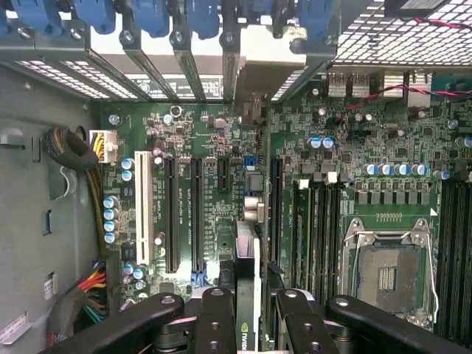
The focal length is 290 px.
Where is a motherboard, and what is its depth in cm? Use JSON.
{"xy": [336, 186], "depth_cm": 22.2}
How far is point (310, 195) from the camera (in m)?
0.231
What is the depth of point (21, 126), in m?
0.148
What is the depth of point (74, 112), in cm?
19.9
